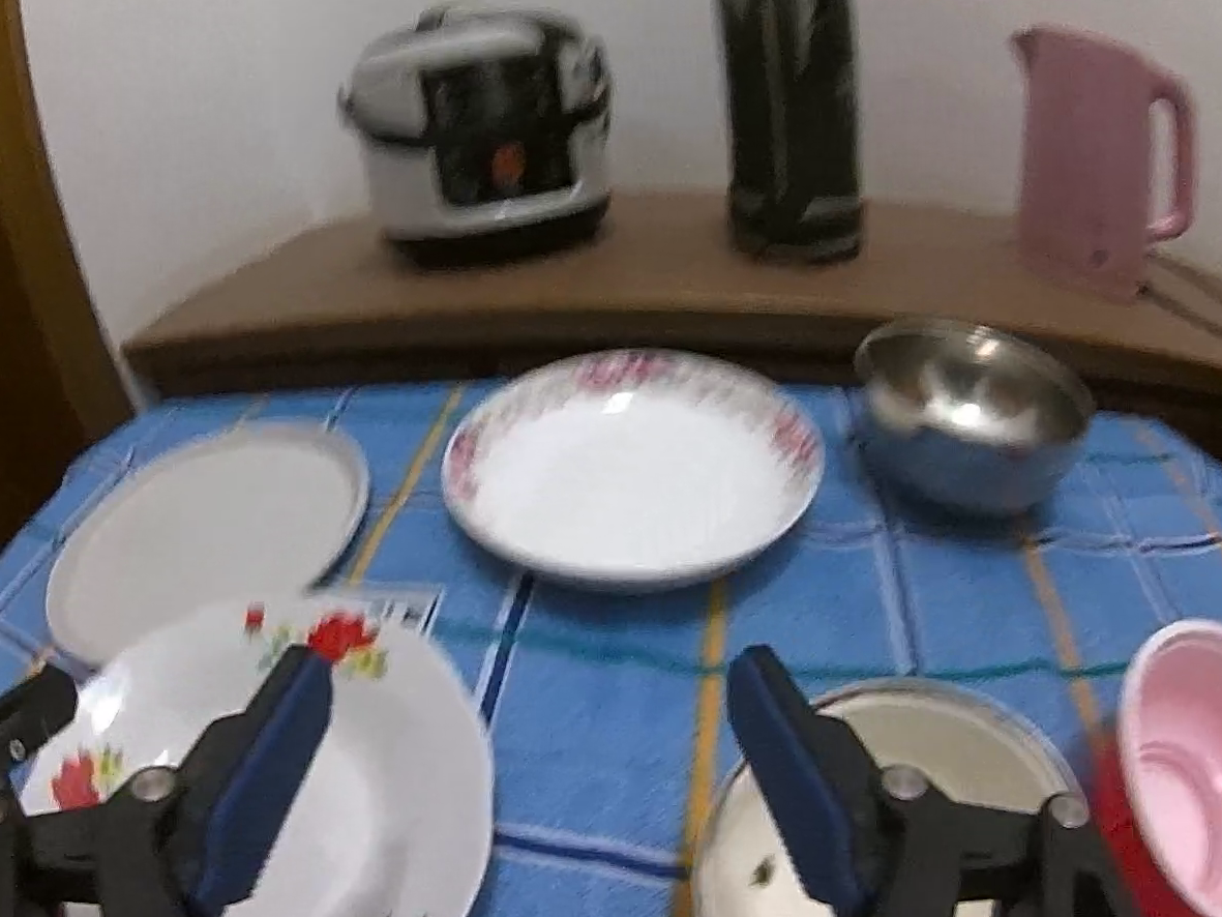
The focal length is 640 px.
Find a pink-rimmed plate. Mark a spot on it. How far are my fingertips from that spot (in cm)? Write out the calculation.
Where the fingertips would meet: pixel (530, 664), depth ≈ 12.9 cm
Pink-rimmed plate: pixel (609, 470), depth ≈ 32.3 cm
Forward = object depth - fingertip depth = 32.3 - 12.9 = 19.4 cm
Right of the fingertips ≈ 4.2 cm
Down from the fingertips ≈ -4.7 cm
Total distance = sqrt(forward^2 + right^2 + down^2) = sqrt(19.4^2 + 4.2^2 + (-4.7)^2) = 20.4 cm
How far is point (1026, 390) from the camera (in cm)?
25.5
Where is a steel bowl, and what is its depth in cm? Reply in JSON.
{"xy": [960, 377], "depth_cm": 27.9}
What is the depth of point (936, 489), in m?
0.24
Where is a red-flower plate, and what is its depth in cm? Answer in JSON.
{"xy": [375, 871], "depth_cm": 17.3}
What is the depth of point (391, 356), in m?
0.45
